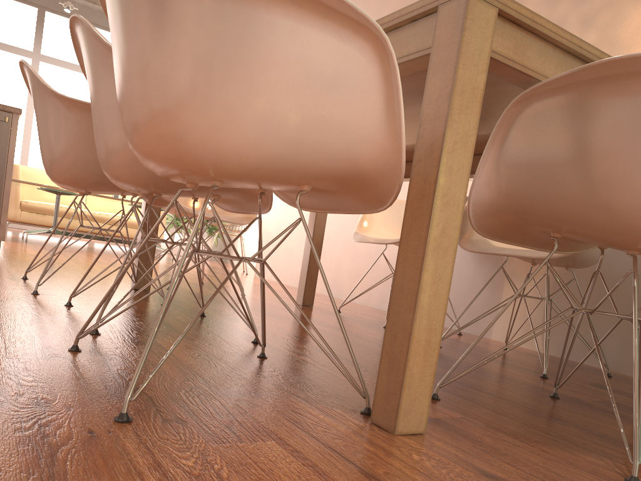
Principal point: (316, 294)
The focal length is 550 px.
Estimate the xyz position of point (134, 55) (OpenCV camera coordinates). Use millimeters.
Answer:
(-312, -408, 945)

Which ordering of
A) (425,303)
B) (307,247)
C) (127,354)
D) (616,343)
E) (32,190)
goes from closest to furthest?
(425,303) → (127,354) → (616,343) → (307,247) → (32,190)

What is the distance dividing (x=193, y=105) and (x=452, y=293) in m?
2.57

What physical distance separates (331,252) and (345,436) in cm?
350

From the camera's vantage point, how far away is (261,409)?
1035 mm

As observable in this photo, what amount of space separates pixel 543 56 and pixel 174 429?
3.20 ft

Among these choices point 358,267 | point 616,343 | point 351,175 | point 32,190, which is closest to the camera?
point 351,175

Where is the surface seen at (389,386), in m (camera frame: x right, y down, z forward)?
(0.14, 0.17, 1.02)

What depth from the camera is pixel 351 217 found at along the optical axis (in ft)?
13.8

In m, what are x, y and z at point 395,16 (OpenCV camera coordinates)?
(0.16, -0.56, 1.11)

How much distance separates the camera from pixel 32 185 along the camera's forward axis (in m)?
5.23

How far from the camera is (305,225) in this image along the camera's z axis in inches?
44.5

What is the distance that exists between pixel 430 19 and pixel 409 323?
0.58 m

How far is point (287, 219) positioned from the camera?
5080mm

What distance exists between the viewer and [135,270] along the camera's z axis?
8.88 ft

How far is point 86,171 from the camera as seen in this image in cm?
210

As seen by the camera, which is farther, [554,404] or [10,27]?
[10,27]

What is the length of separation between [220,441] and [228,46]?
2.02 ft

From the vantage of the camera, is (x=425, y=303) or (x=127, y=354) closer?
(x=425, y=303)

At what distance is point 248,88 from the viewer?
35.4 inches

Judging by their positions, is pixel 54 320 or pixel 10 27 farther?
pixel 10 27

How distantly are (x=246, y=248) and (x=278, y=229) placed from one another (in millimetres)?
2376

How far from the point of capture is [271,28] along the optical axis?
34.5 inches
